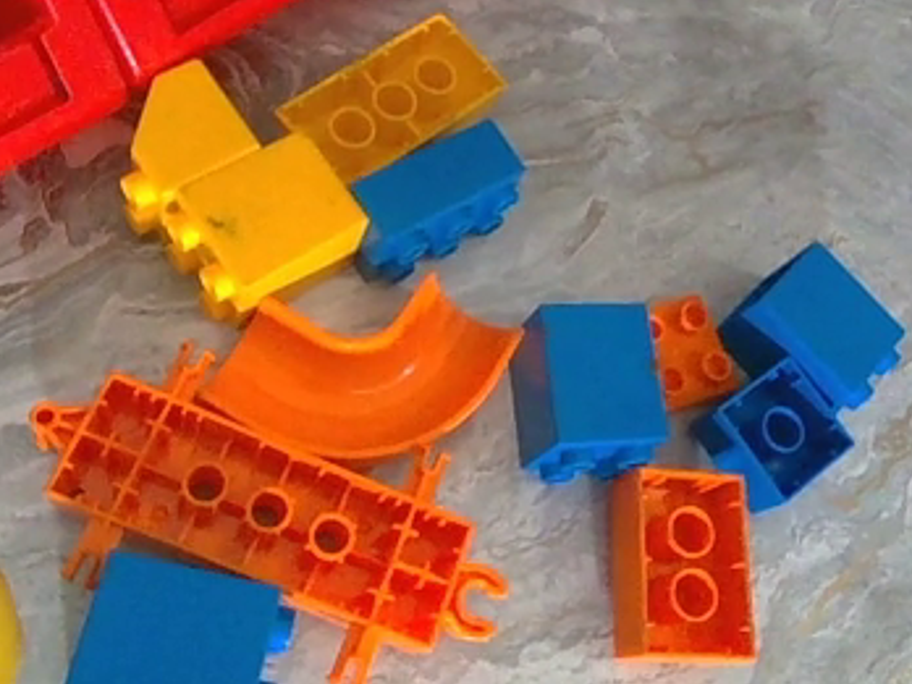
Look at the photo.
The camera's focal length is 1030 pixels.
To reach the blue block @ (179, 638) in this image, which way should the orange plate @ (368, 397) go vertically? down
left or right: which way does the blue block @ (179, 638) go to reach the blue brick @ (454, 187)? right
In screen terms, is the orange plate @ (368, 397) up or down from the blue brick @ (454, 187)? down
